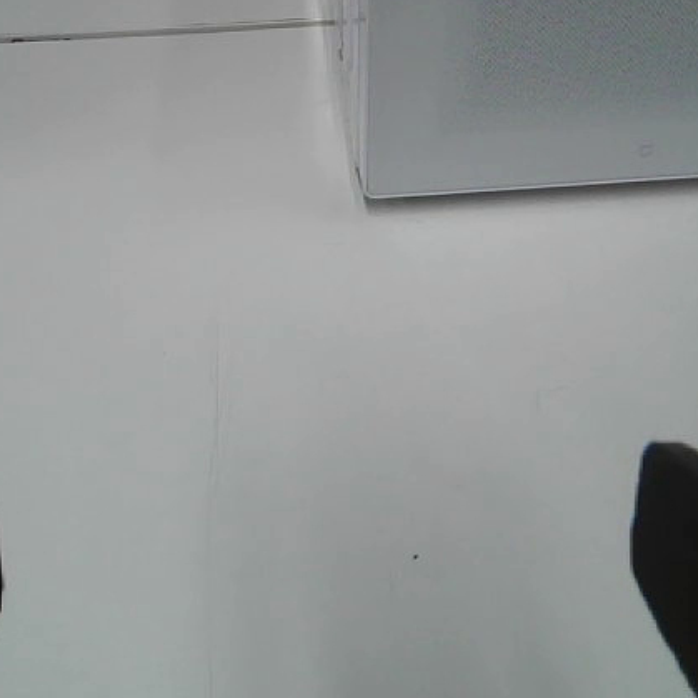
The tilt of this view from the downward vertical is 40 degrees.
